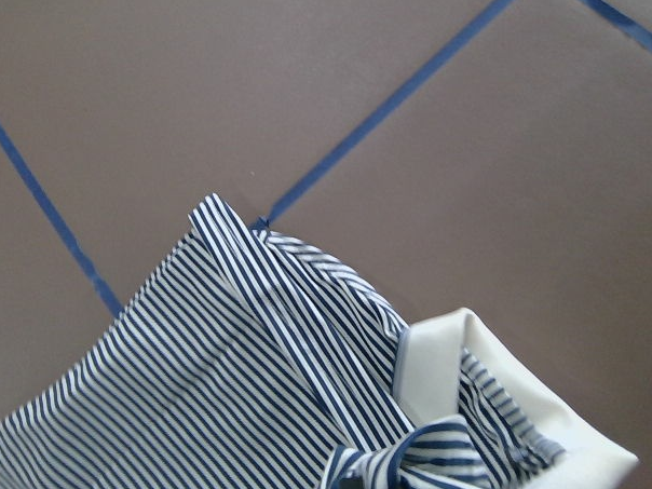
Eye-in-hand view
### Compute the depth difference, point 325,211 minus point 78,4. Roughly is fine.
Approx. -10 cm

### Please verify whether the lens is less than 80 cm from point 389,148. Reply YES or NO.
YES

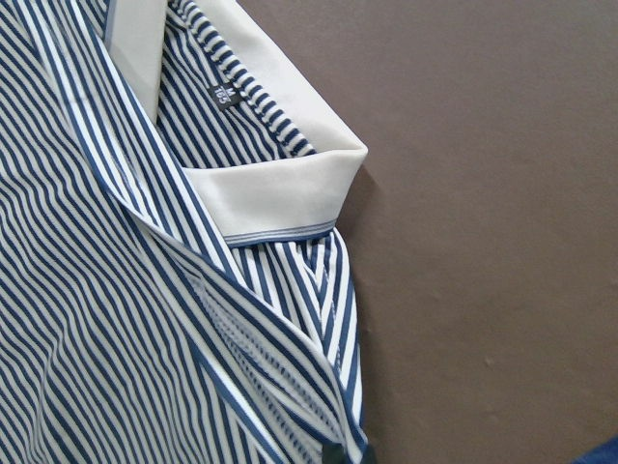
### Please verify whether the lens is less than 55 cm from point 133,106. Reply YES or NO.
YES

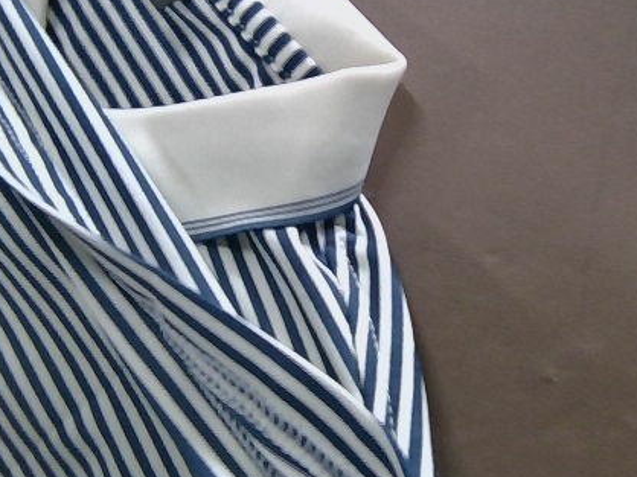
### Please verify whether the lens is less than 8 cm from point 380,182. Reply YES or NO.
NO

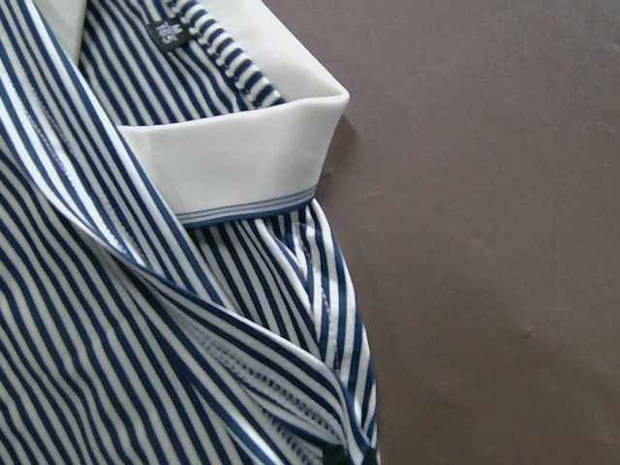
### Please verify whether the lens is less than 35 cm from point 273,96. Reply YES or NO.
YES

